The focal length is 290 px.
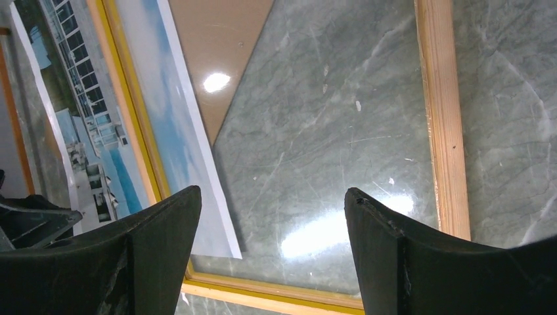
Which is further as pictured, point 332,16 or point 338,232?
point 338,232

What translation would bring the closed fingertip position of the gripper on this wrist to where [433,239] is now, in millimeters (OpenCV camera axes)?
(46, 4, -73)

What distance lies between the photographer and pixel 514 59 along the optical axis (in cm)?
17.8

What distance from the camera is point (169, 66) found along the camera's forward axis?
12.05 inches

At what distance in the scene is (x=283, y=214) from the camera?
29.4cm

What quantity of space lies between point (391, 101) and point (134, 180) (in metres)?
0.346

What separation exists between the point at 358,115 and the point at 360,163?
4.1 cm

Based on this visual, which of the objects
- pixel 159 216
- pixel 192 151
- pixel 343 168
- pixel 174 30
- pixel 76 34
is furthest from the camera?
pixel 76 34

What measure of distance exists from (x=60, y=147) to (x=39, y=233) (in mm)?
155

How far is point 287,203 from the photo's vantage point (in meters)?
0.288

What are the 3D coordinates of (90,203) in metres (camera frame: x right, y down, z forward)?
(-0.323, 0.078, 0.472)

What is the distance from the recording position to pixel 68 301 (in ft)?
0.194

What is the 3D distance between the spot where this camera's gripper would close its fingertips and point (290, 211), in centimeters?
14.5

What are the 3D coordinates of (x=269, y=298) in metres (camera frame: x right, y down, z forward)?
(-0.015, 0.157, 0.311)

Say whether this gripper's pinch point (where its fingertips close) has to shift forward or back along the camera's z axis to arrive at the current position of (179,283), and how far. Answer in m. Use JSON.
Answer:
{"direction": "back", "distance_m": 0.031}

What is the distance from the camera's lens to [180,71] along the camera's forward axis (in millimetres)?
300

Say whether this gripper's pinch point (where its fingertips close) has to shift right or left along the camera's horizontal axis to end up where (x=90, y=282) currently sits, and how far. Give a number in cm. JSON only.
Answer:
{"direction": "left", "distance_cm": 3.8}

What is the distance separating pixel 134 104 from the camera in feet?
1.109

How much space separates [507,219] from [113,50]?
1.359 feet

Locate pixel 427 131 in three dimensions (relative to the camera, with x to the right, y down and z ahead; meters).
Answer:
(0.108, -0.018, 0.212)

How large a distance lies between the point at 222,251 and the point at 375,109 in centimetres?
24.9

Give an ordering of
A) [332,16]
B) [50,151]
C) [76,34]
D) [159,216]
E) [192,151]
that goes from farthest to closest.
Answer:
[50,151] > [76,34] > [192,151] > [332,16] > [159,216]

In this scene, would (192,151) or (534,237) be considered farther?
(192,151)

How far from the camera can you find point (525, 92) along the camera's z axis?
0.180 m

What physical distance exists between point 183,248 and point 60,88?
1.446 ft

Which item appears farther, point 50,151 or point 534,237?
point 50,151

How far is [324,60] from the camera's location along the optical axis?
0.233 m
